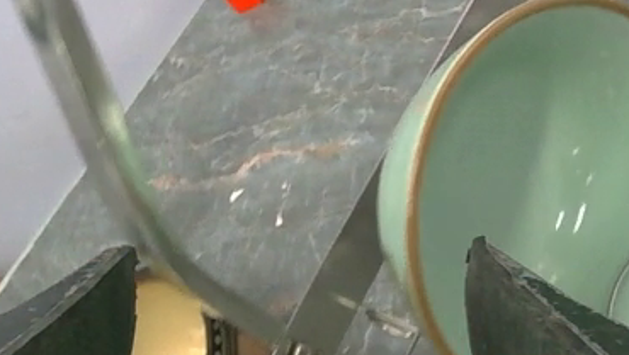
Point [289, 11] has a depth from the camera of twenty-one inches.
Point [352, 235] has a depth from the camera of eleven inches.
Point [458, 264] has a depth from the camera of eight inches.
